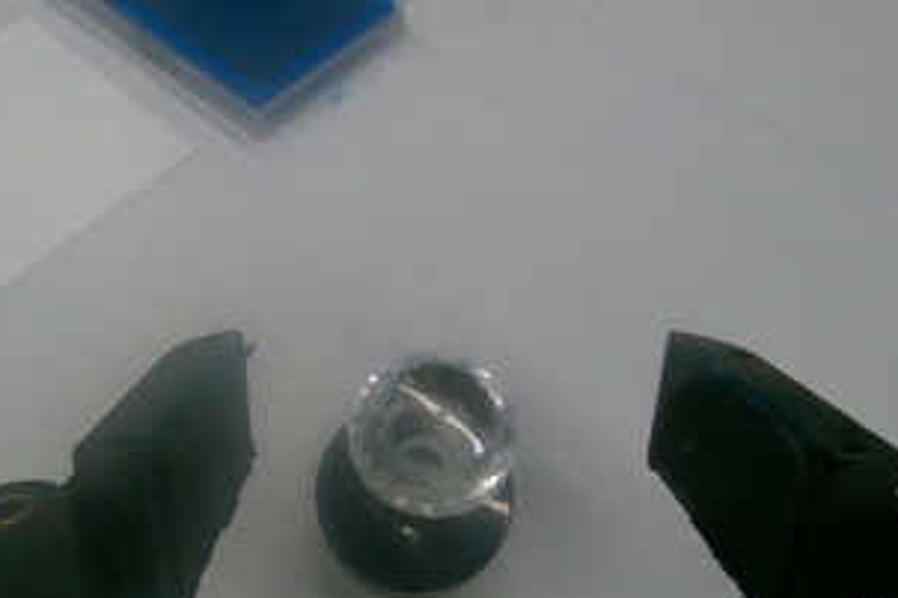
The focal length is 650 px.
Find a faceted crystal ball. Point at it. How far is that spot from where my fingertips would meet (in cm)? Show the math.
Where the fingertips would meet: at (450, 406), depth ≈ 11.2 cm
Faceted crystal ball: at (435, 423), depth ≈ 14.2 cm
Forward = object depth - fingertip depth = 14.2 - 11.2 = 3.0 cm
Right of the fingertips ≈ -0.1 cm
Down from the fingertips ≈ 0.6 cm
Straight-line distance = √(forward² + right² + down²) = √(3.0² + (-0.1)² + 0.6²) = 3.1 cm
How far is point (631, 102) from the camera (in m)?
0.276
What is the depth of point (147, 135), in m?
0.249
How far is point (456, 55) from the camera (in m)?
0.282
